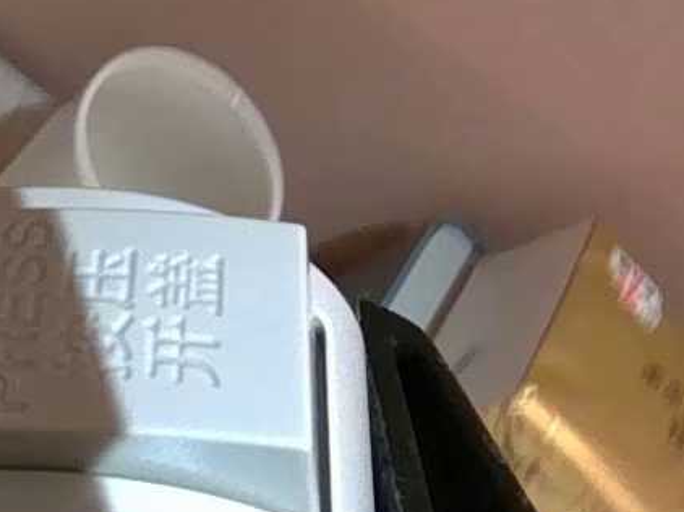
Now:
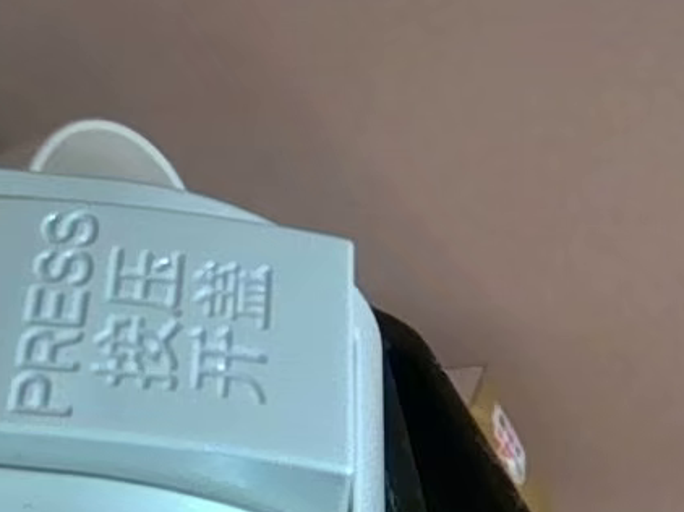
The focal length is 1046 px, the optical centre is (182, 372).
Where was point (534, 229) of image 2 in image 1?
[609, 59]
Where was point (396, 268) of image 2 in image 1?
[482, 140]
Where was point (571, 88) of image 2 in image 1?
out of view
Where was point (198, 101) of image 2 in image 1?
[252, 19]
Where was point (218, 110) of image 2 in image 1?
[273, 24]
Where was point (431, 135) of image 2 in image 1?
out of view
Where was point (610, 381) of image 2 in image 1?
out of view
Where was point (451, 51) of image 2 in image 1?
out of view
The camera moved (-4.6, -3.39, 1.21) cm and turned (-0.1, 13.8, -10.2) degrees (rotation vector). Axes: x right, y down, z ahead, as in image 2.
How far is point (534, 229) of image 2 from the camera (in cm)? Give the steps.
Match in image 1: (609, 59)
Lens distortion: small
Without the rotation = (609, 59) rotated by (0.1, -13.8, 10.2) degrees = (382, 132)
Disparity in x = 382 - 534 = -152 px
Pixels from centre = 382 - 182 = 200 px
Depth = (focal length · move right - pixels from centre · move ahead) / disparity = (1046 · (-4.6) - 200 · 1.21) / (-152) = (-4811.6 - 242) / (-152) = -5053.6 / (-152) = 33.2 cm
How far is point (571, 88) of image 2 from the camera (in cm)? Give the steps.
Match in image 1: out of view, so can't triangulate
Depth ≈ 29.6 cm
